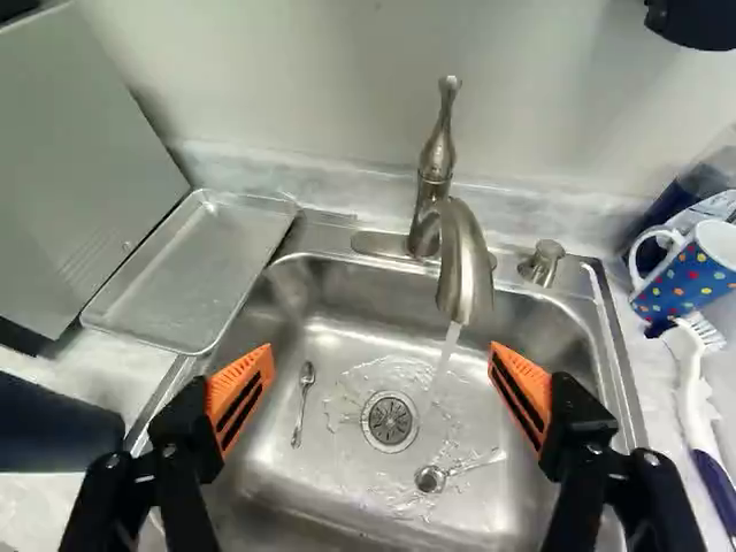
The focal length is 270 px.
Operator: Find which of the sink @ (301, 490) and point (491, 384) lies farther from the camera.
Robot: My answer is point (491, 384).
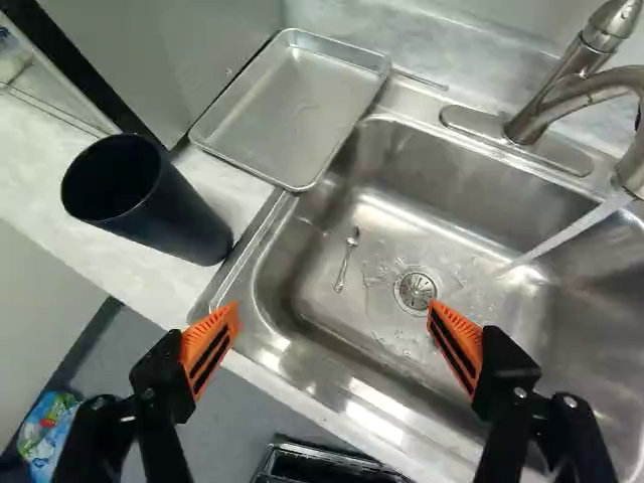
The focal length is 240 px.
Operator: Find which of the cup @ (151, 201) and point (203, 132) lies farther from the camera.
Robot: My answer is point (203, 132).
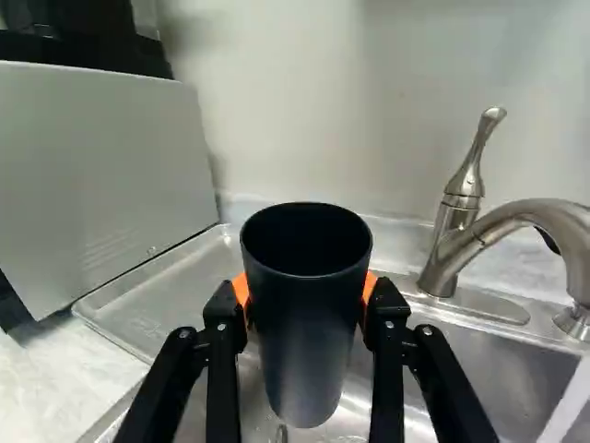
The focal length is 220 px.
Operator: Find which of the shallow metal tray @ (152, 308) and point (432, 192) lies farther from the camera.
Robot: My answer is point (432, 192).
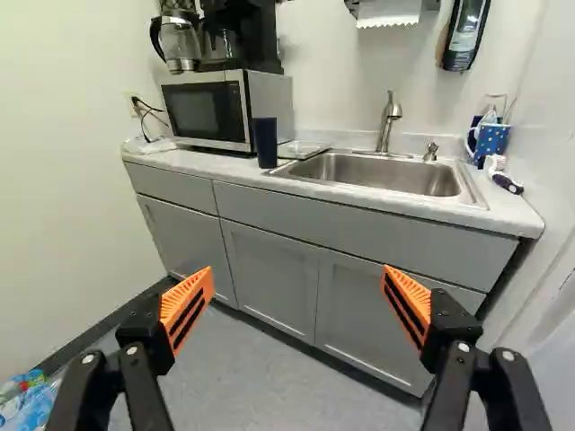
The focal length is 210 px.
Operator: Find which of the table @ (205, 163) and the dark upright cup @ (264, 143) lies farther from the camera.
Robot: My answer is the table.
